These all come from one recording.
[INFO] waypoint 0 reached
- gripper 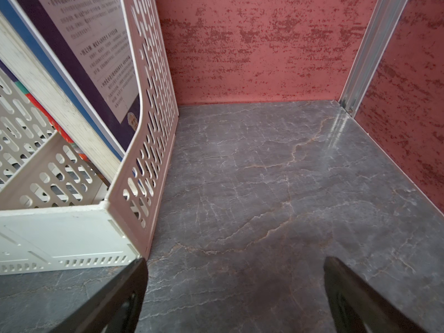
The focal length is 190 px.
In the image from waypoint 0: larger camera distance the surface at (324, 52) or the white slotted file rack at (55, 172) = surface at (324, 52)
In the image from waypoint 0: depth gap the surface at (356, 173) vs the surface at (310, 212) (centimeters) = 4
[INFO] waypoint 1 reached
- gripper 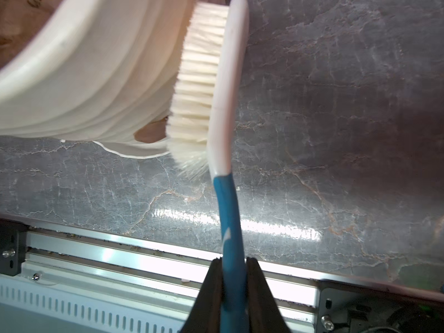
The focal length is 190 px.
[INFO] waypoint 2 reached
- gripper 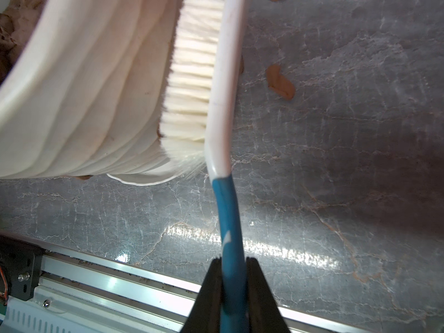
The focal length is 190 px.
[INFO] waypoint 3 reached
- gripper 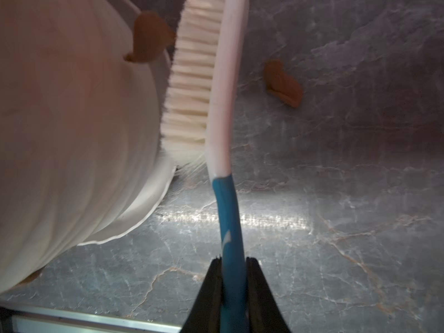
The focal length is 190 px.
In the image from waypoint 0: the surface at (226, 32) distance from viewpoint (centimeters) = 35
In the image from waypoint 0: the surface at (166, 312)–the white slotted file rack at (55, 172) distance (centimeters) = 17
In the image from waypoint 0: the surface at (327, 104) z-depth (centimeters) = 39
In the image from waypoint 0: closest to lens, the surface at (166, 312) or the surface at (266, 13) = surface at (166, 312)
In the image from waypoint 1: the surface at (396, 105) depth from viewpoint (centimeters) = 19
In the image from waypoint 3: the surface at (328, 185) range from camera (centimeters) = 16
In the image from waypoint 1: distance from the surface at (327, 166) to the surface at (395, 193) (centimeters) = 7
